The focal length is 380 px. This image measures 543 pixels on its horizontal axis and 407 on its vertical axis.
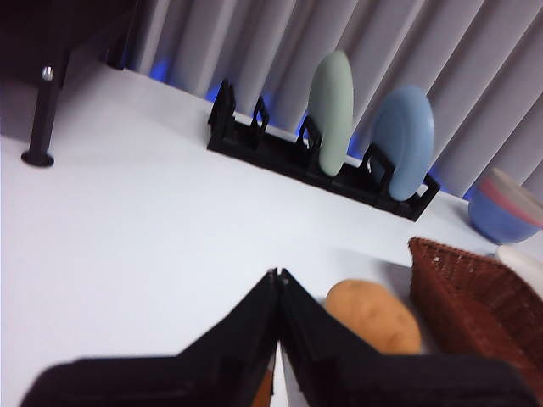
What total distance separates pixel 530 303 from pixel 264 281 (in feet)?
1.604

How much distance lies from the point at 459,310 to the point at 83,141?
44.6 centimetres

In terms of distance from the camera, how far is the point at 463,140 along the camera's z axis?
93.1 cm

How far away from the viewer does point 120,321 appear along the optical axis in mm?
281

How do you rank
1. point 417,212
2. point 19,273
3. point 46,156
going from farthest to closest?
1. point 417,212
2. point 46,156
3. point 19,273

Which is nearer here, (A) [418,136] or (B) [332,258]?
(B) [332,258]

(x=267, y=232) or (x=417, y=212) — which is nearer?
(x=267, y=232)

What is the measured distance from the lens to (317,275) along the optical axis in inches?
17.26

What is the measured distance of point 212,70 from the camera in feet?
2.474

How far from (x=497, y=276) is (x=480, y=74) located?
49.9cm

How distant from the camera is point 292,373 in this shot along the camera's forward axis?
9.6 cm

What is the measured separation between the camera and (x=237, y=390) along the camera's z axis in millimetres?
67

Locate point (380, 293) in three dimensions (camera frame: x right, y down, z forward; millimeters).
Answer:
(91, 80, 343)

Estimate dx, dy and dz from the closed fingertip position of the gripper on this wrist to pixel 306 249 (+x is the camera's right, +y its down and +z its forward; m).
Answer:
(0.036, 0.029, 0.341)

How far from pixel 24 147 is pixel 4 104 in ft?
0.292

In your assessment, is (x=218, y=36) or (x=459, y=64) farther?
(x=459, y=64)

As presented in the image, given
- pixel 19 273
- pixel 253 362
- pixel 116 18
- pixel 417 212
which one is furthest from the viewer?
pixel 417 212

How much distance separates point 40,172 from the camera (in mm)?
372

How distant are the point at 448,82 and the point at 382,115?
0.810 ft

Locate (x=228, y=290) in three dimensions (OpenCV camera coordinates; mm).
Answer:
(-46, 80, 357)

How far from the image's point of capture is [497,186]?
30.80 inches

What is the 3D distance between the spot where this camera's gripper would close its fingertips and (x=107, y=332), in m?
0.192

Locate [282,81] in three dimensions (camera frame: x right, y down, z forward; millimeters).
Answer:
(10, -257, 810)

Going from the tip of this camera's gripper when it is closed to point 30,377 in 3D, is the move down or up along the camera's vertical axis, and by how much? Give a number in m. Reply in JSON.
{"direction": "down", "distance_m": 0.075}

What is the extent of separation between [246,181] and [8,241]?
0.309 meters

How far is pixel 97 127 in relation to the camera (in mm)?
490

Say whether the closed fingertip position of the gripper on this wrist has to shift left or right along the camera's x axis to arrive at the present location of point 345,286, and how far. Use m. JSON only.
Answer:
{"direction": "right", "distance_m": 0.062}
